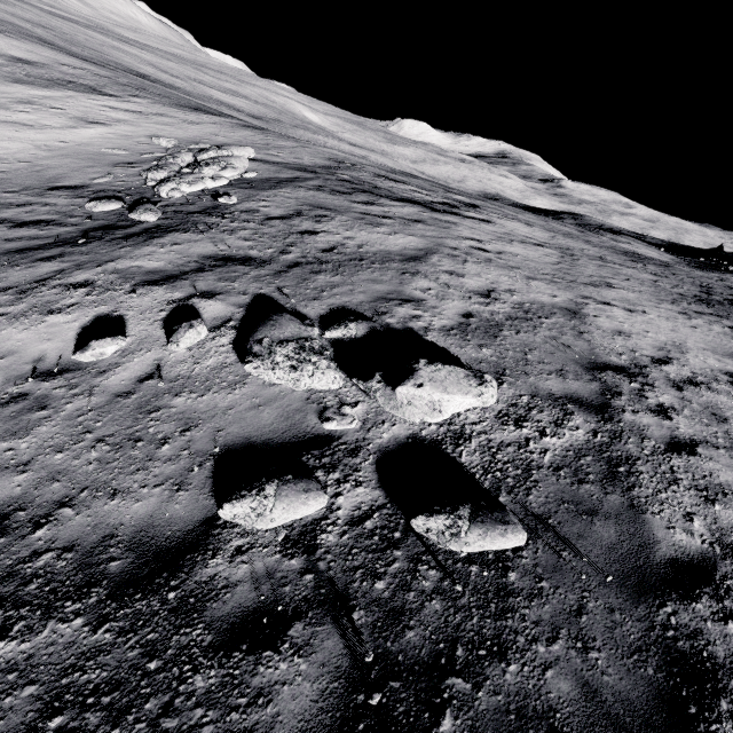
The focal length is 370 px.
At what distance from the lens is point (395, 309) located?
7.24 metres

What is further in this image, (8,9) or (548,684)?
(8,9)

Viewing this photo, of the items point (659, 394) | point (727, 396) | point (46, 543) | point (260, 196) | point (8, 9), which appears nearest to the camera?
point (46, 543)

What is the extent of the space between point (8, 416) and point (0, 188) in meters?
11.2

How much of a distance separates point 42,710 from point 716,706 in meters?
5.09

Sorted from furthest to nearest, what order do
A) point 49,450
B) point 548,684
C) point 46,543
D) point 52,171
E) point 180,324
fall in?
point 52,171 > point 180,324 > point 49,450 > point 46,543 > point 548,684

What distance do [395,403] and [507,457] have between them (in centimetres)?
162

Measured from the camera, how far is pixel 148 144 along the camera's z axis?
16.1 m

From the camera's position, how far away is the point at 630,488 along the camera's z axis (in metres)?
4.45

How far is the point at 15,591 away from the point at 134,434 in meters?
1.87

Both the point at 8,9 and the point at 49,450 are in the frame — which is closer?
the point at 49,450

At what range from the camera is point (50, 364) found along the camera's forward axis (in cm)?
585

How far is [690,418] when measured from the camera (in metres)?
6.12

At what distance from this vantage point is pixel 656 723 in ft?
8.84

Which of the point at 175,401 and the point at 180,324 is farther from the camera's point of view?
the point at 180,324

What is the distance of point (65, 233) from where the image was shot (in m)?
9.52

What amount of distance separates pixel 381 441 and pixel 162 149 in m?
17.6

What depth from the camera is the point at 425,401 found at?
4.92 m

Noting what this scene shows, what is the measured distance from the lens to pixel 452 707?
2.75 meters

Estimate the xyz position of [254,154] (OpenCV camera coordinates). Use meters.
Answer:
(-4.95, -9.42, 16.25)

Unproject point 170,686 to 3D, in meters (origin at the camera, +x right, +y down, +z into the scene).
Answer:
(-1.53, 2.50, 2.86)

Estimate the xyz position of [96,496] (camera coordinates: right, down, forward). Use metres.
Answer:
(-3.06, 1.48, 4.16)

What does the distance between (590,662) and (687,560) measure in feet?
5.62
